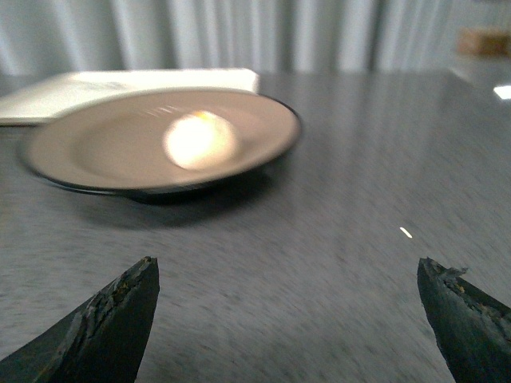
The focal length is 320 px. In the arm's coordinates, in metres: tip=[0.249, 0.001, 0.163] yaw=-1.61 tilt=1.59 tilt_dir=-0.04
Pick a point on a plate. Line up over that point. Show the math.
Plate: pixel (104, 148)
Going straight down, the gripper lands: below the picture
Offset right in the picture ≈ -0.146 m
Offset up in the picture ≈ 0.191 m
Picture right, in the arm's axes = (cos(yaw), sin(yaw)) = (cos(-1.61), sin(-1.61)) = (-0.039, -0.999)
Picture up, in the arm's axes = (-sin(yaw), cos(yaw)) = (0.999, -0.039)
Move = offset right × picture right + offset up × picture up = -0.146 × (-0.039, -0.999) + 0.191 × (0.999, -0.039) = (0.197, 0.138) m
Target = tip + move = (0.249, 0.001) + (0.197, 0.138) = (0.446, 0.139) m
Length of the move = √(0.197² + 0.138²) = 0.241 m
Lined up before moving (within 0.02 m)? 0.241 ≥ 0.02, so no
